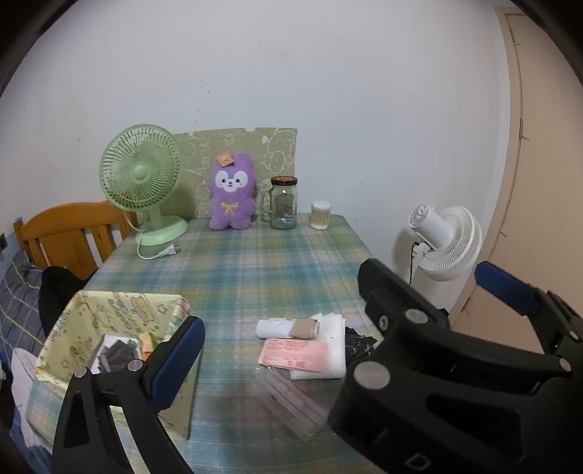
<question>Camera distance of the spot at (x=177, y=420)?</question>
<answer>Roughly 6.2 inches.</answer>
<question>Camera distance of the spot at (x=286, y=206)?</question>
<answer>Roughly 23.3 inches.</answer>
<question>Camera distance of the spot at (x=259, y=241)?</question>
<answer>Roughly 22.2 inches.</answer>
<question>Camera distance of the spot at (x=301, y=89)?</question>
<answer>Roughly 20.9 inches.</answer>
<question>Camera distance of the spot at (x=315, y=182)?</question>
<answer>Roughly 27.3 inches.</answer>
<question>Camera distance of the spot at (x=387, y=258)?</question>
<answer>Roughly 35.5 inches.</answer>
